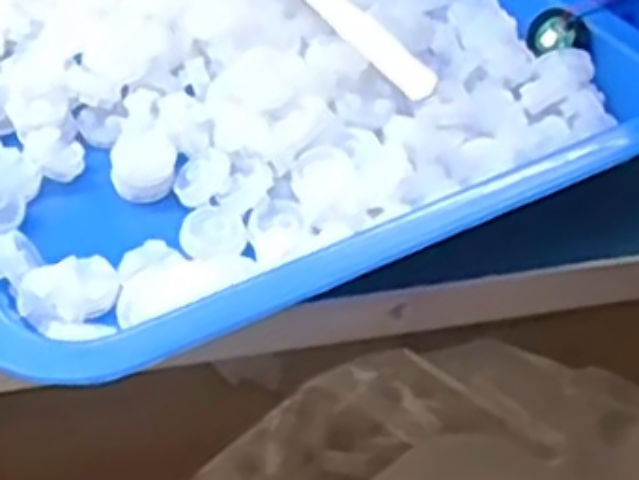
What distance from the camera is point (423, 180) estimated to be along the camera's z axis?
36.1cm

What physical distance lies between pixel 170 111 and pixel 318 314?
0.304 feet

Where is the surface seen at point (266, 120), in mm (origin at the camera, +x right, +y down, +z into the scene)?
(-18, -40, 378)

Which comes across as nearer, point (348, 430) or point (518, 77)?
point (518, 77)

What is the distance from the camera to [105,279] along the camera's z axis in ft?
1.106

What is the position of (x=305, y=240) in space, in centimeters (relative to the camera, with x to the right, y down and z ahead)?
(-0.4, 0.0, 34.8)

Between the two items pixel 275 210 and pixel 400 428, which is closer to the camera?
pixel 275 210

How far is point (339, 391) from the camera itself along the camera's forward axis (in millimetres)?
991

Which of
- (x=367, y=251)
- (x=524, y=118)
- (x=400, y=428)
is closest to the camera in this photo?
(x=367, y=251)

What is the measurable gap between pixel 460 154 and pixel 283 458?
2.074ft

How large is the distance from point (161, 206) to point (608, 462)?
0.411m

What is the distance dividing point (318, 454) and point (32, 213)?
628 mm

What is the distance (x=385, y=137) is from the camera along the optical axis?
372mm

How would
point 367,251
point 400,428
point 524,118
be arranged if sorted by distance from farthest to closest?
point 400,428, point 524,118, point 367,251

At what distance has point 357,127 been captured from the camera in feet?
1.244

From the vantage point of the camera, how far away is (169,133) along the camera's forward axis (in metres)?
0.384

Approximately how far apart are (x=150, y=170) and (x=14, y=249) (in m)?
0.062

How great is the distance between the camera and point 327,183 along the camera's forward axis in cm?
36.6

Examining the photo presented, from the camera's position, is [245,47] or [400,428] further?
[400,428]

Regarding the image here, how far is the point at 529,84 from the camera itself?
39.5cm

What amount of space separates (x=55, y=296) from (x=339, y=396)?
2.241 ft

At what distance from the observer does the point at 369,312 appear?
14.08 inches

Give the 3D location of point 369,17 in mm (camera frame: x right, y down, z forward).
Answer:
(17, -78, 395)
